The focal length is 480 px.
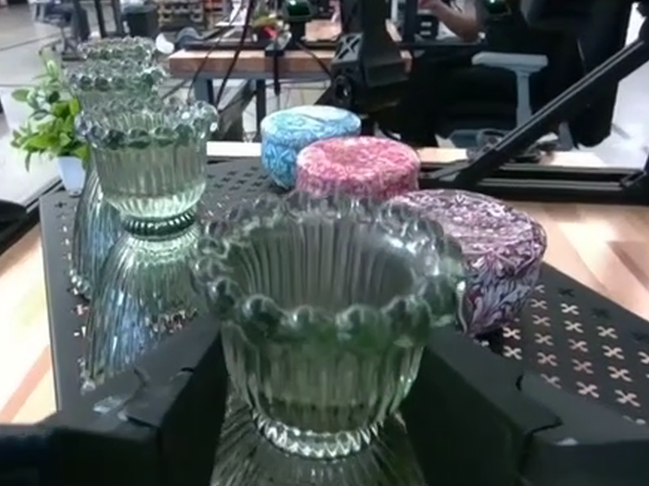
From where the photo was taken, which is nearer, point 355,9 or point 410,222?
point 410,222

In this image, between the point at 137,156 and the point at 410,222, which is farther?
the point at 137,156

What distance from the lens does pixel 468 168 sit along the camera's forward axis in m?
0.61

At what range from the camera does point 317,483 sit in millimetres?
94

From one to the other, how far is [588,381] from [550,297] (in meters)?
0.05

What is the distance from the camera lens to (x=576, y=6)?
29.7 cm

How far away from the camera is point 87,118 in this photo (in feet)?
0.39

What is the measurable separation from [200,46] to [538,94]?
1.14 metres

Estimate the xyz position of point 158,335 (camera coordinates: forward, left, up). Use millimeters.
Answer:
(142, 51, -28)

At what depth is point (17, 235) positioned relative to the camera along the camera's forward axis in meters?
0.50

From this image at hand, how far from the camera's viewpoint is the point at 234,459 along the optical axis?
98 mm

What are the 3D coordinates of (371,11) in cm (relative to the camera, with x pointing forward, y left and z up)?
(53.0, -4.8, 24.8)

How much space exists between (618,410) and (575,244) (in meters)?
0.40

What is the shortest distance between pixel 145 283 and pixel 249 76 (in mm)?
1529

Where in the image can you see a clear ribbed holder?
(328, 336)

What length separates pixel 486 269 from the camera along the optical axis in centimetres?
17.4

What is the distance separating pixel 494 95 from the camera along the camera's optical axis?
1.77 m

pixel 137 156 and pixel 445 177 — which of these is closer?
pixel 137 156
